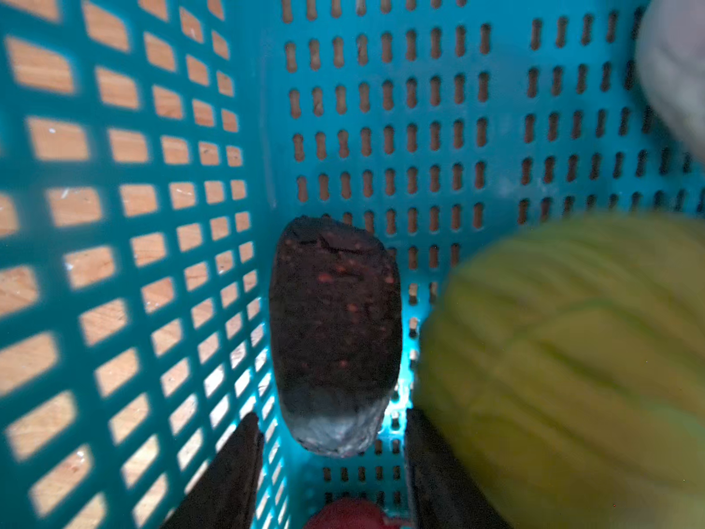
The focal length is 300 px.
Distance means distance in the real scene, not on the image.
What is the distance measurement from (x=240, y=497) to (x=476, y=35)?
15.4 centimetres

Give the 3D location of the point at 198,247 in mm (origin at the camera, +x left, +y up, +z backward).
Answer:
(44, 5, -82)

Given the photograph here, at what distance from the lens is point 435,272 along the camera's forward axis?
13.3 cm

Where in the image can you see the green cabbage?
(584, 366)

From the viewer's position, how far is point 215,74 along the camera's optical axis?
0.300 feet

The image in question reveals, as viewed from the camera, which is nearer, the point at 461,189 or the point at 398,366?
the point at 398,366

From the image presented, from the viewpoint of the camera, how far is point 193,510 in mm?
58

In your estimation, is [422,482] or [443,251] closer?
[422,482]

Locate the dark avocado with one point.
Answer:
[333, 329]

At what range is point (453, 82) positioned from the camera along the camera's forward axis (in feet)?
0.376

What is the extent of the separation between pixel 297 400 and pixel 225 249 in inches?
2.11

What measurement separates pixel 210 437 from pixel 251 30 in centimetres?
13.2

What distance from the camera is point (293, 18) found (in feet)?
0.347

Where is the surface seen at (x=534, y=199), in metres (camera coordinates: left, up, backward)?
(-0.075, 0.026, -0.127)

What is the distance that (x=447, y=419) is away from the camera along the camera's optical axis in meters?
0.078

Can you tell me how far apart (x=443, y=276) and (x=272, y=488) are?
0.119 meters

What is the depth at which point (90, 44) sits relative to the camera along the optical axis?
0.052 metres

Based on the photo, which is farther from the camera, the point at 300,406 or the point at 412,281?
the point at 412,281

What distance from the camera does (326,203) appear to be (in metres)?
0.124
